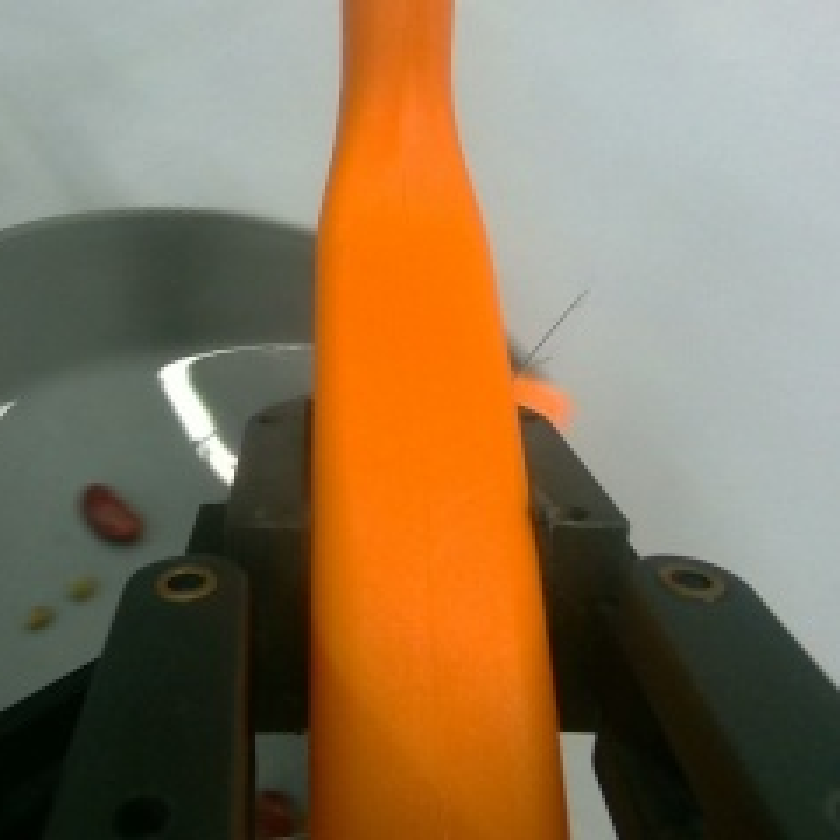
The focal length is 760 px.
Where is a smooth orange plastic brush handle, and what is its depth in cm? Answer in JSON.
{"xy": [435, 764], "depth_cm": 6.6}
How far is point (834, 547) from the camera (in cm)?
17.3
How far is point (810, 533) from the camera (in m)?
0.175
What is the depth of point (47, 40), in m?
0.289
